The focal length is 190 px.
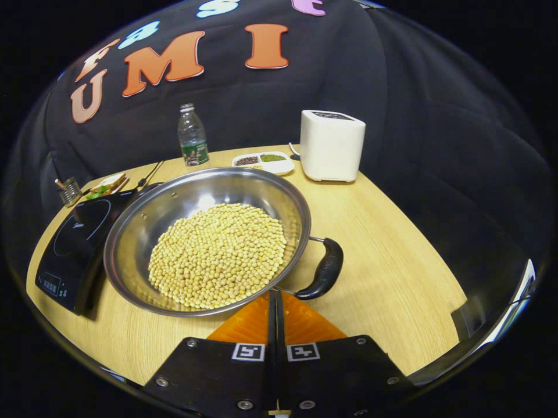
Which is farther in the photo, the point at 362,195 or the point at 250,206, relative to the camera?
the point at 362,195

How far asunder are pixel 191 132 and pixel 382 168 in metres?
0.737

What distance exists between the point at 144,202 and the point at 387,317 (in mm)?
377

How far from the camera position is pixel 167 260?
0.655 ft

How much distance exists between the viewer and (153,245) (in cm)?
22.1

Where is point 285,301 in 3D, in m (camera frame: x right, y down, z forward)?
(0.005, 0.073, 0.115)

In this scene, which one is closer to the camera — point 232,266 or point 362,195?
point 232,266

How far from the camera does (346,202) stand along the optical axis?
0.335m

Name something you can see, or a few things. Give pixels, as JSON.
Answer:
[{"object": "cooktop", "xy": [75, 249]}]

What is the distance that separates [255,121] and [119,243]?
0.635 metres

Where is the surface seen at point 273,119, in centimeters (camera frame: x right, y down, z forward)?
(-1.8, -38.7, 63.5)

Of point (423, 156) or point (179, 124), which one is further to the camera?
point (423, 156)

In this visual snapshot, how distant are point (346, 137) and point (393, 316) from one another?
1.127 feet

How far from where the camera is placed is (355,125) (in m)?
0.305

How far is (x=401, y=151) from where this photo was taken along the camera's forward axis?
59.1 cm

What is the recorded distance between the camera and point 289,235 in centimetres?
22.4

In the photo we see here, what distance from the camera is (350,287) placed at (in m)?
0.190

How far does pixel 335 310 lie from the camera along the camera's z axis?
166 mm
